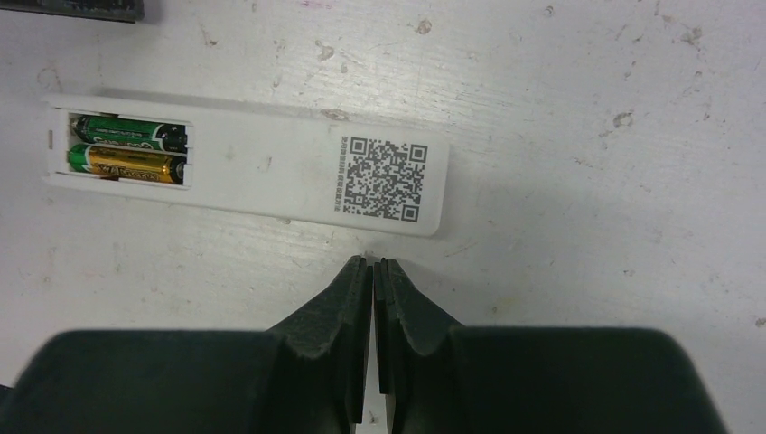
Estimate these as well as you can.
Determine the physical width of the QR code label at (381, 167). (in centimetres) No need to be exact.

That'd be about 3 centimetres.

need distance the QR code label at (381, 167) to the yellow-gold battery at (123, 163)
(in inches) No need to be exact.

Around 4 inches.

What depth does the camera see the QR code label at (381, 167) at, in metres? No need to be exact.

Close to 0.13 metres.

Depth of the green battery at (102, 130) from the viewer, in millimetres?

The depth is 140 millimetres.

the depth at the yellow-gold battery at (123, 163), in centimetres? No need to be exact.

Depth: 14 centimetres.

